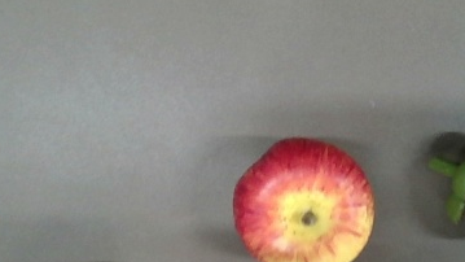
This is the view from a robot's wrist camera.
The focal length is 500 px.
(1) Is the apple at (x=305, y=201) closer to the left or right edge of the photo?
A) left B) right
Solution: B
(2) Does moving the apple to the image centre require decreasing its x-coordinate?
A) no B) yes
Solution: B
